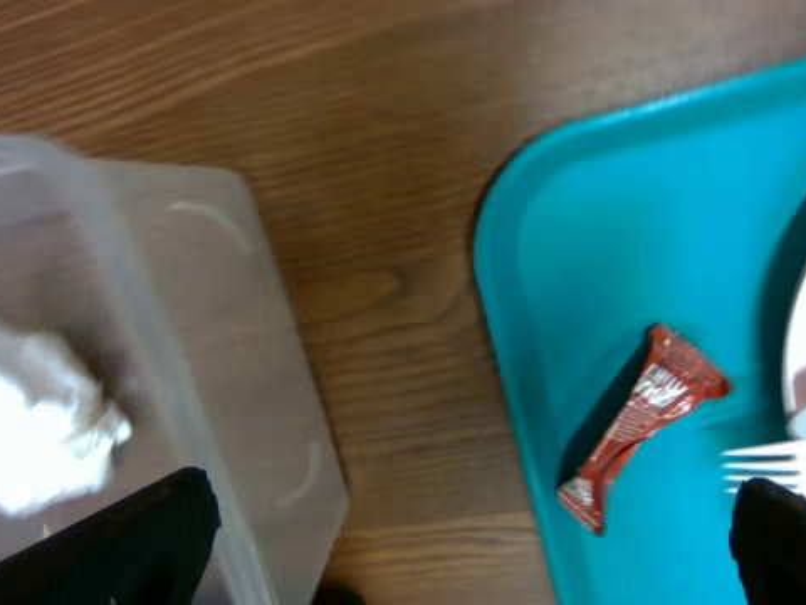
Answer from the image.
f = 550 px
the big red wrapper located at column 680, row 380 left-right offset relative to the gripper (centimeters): 7.8 to the right
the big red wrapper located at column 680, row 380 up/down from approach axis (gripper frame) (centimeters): 4.4 down
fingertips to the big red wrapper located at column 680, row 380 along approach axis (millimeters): 101
